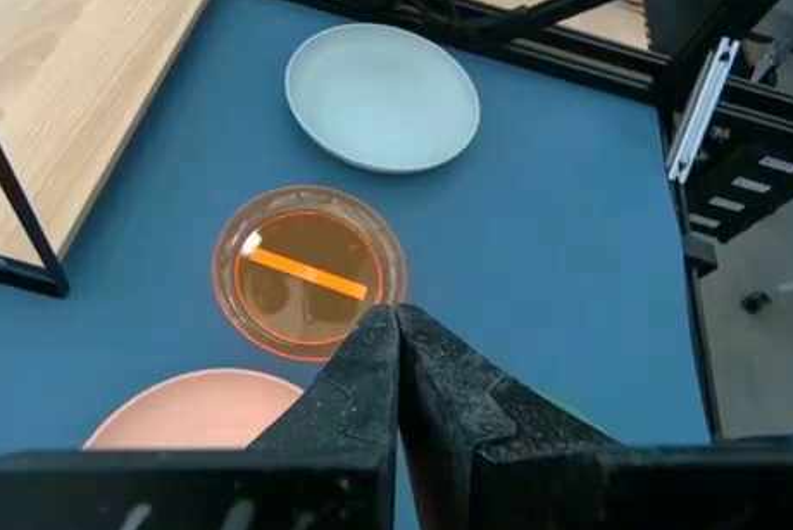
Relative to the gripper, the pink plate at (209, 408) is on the left.
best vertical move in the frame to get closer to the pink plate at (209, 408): down
